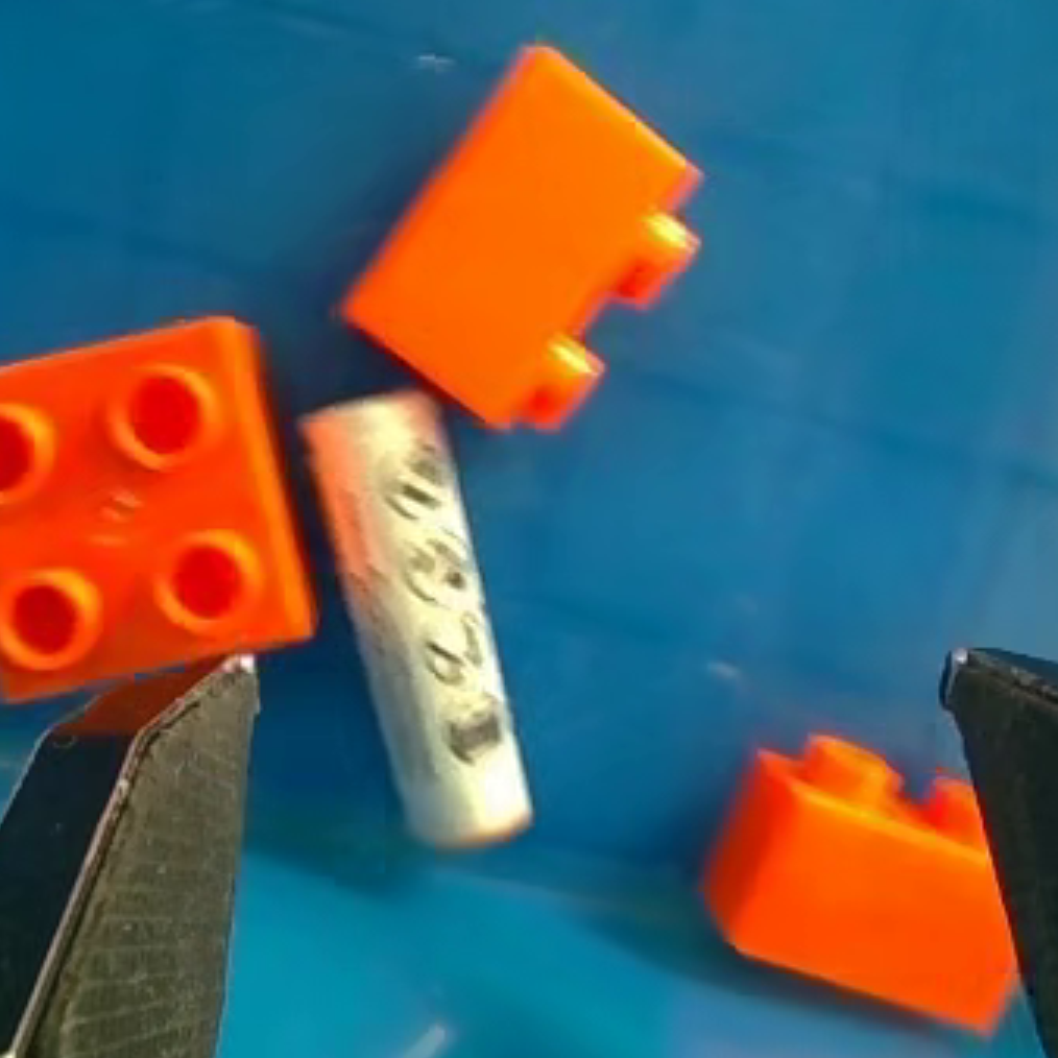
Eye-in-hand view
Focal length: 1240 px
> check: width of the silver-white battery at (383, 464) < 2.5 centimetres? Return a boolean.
true
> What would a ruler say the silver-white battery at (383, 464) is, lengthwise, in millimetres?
around 48 millimetres
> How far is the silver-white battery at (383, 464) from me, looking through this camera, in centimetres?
around 12.7 centimetres
